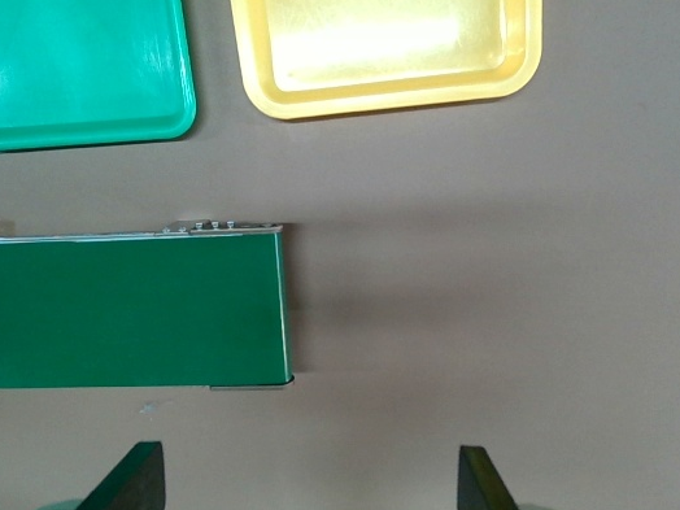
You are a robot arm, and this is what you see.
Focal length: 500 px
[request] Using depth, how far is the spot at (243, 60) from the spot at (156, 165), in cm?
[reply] About 14.0 centimetres apart.
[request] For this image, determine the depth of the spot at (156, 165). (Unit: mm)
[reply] 509 millimetres or so.
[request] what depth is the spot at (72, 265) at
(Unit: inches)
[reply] Maybe 18.3 inches.
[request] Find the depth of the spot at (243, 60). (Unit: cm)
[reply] Roughly 45.6 centimetres from the viewpoint.
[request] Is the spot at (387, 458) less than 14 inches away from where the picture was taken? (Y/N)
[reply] N.
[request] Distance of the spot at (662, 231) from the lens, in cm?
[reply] 49.6 centimetres, roughly.
